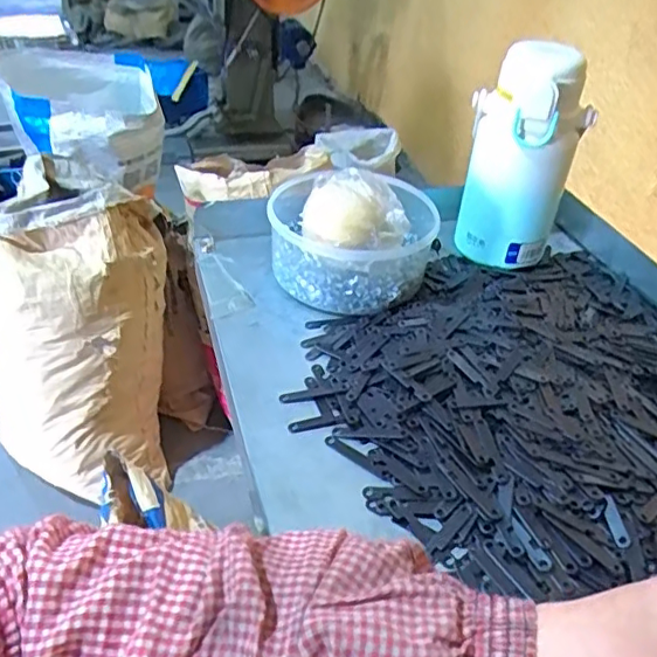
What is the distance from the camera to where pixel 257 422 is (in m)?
0.461

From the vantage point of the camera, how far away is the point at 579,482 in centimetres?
40.1

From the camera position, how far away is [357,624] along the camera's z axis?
0.247 meters

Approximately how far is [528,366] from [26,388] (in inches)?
41.40

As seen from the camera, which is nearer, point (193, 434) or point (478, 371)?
point (478, 371)

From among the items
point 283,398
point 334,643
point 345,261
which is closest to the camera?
point 334,643

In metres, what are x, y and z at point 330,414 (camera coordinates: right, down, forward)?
(0.001, 0.061, 0.462)

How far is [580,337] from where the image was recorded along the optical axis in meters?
0.531

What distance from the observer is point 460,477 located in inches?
15.94

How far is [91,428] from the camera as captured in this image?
1.304 m

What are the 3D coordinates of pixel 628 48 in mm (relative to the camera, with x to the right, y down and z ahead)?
(741, -692, 1613)

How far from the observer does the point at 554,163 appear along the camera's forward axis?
0.585 meters

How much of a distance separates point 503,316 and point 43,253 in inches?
36.46

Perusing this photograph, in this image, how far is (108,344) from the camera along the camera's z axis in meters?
1.254

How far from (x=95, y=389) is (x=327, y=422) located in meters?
0.934

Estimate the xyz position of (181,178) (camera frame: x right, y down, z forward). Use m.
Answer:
(-0.308, -0.316, 1.372)

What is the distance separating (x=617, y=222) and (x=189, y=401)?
1215mm

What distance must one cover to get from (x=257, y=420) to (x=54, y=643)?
0.729 ft

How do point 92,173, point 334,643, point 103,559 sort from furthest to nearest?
1. point 92,173
2. point 103,559
3. point 334,643

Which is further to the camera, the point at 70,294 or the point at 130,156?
the point at 130,156

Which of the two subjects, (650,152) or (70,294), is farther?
(650,152)

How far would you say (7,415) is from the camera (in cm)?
135.4

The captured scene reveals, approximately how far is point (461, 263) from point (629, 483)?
293 mm
